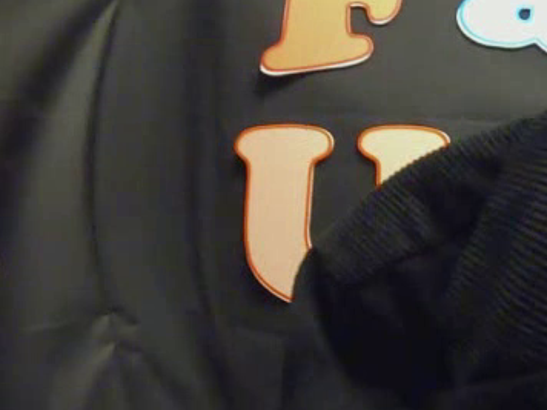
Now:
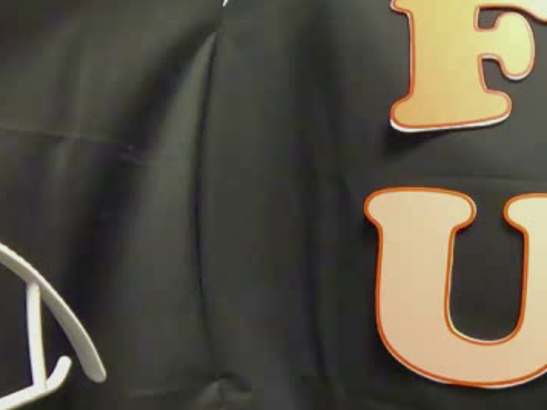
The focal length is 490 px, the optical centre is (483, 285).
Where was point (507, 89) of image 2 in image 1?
[371, 33]
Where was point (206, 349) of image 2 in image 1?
[98, 285]
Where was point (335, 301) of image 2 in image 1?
[215, 238]
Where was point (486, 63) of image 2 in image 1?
[353, 11]
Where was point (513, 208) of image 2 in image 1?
[367, 139]
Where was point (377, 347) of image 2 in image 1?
[246, 275]
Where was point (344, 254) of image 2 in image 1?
[222, 192]
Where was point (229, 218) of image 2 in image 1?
[119, 164]
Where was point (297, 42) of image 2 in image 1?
[190, 1]
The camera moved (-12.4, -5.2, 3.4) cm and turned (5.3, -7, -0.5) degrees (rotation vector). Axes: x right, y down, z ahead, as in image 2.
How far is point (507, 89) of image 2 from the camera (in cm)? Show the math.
Same point in image 1: (371, 33)
Lens distortion: too large to triangulate
Depth: about 67.3 cm
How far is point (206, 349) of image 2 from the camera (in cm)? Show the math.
Same point in image 1: (98, 285)
Lens distortion: too large to triangulate
Depth: about 63.0 cm
